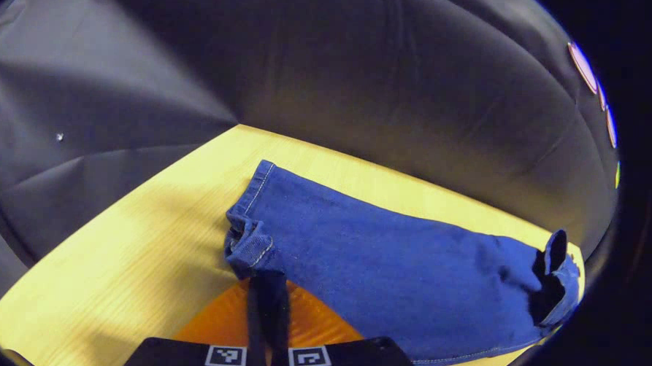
How far is the point at column 155, row 145 from me, looking through this camera (inches)? Answer: 11.8
checking depth order, the point at column 210, row 131 or the point at column 248, row 184 nearer the camera? Answer: point at column 248, row 184
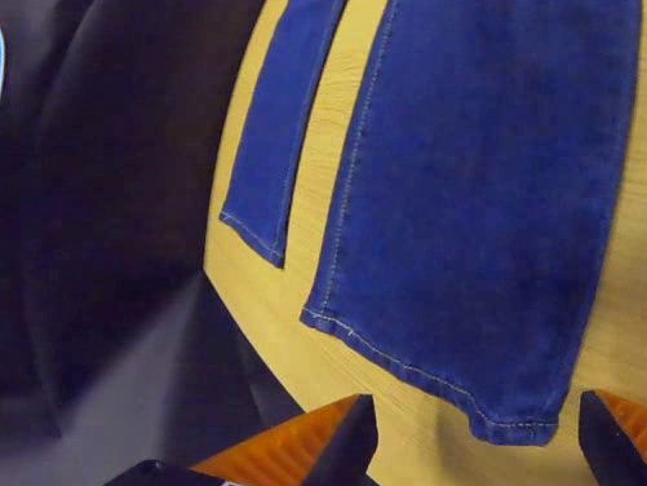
How far is the point at column 620, row 151 from me, looking through this camera (inches)? Answer: 4.4
checking depth order, the point at column 248, row 322 or the point at column 442, row 51 nearer the camera? Answer: point at column 442, row 51
